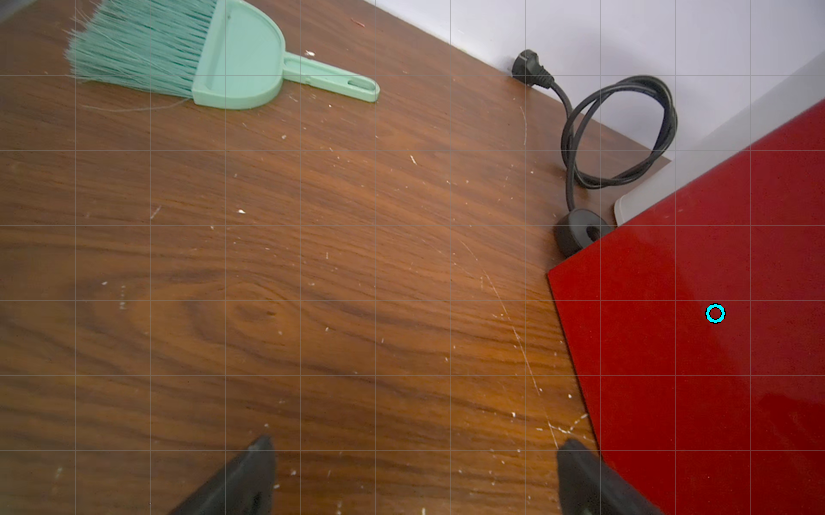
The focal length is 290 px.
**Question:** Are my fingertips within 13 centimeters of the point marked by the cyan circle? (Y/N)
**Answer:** N

